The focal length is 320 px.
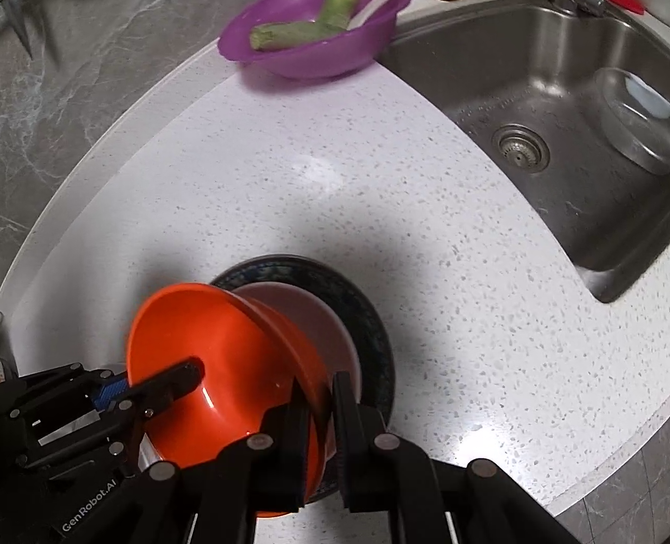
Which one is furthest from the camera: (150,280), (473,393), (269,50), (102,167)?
(102,167)

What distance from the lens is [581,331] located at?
0.534ft

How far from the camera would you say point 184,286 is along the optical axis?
12.3 cm

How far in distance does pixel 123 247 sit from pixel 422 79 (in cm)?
47.9

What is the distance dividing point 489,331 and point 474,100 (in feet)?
1.60

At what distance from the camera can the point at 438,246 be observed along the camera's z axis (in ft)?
0.69

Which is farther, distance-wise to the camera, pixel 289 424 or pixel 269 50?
pixel 269 50

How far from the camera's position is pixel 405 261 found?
0.21m

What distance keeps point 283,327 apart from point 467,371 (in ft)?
0.42

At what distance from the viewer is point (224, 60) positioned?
0.34m

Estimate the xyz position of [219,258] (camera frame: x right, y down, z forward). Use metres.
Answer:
(-0.100, -0.013, 0.263)

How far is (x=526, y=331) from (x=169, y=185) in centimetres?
37.4

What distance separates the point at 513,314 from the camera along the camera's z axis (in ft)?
0.60

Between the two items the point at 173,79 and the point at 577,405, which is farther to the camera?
the point at 173,79

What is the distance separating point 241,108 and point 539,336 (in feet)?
1.21

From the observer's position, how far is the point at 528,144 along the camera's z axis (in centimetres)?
45.9

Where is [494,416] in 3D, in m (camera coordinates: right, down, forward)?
(0.101, 0.087, 0.165)

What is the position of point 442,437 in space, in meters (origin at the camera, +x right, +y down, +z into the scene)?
(0.068, 0.101, 0.170)

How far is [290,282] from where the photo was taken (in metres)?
0.18

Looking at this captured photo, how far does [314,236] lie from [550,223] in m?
0.38

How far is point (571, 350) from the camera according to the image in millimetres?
162

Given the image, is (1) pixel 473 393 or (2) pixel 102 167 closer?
(1) pixel 473 393

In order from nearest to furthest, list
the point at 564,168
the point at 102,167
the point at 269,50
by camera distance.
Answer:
the point at 269,50 < the point at 102,167 < the point at 564,168
